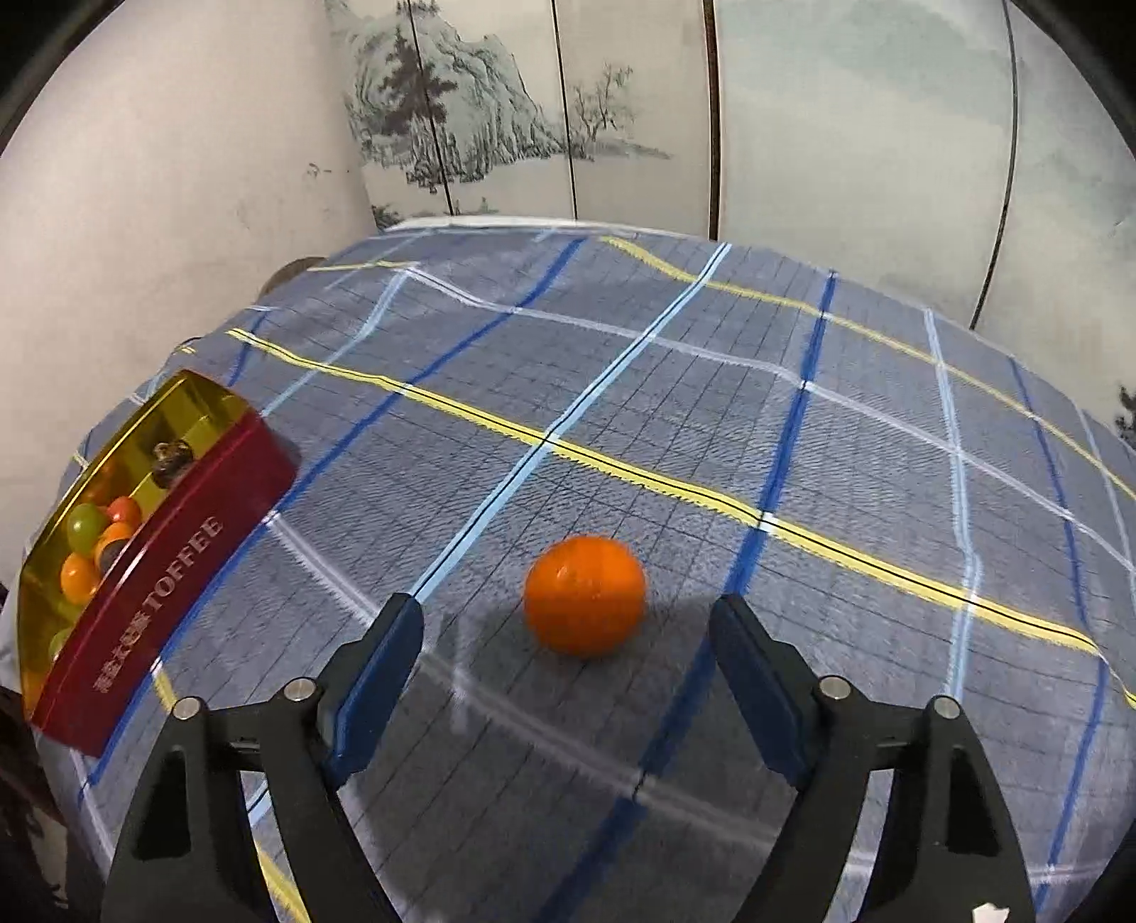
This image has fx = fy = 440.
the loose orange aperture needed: 3.7 cm
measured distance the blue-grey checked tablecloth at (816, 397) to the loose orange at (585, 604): 18.0 cm
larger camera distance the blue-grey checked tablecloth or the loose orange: the blue-grey checked tablecloth
